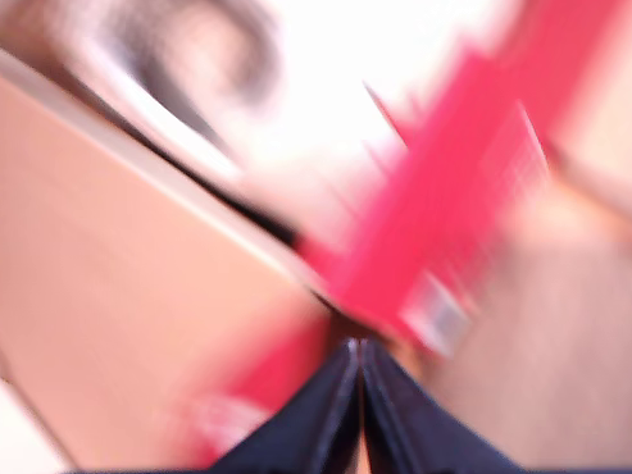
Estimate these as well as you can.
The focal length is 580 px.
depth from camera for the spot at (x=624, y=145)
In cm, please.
Roughly 23.7 centimeters.
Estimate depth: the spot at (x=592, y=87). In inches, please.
Maybe 9.8 inches.
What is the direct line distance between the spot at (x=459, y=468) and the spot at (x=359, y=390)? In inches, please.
That's roughly 1.5 inches.
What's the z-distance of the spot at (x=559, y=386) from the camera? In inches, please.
Approximately 8.9 inches.
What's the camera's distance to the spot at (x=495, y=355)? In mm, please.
The spot at (x=495, y=355) sits about 239 millimeters away.
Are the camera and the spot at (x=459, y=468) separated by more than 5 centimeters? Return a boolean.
true
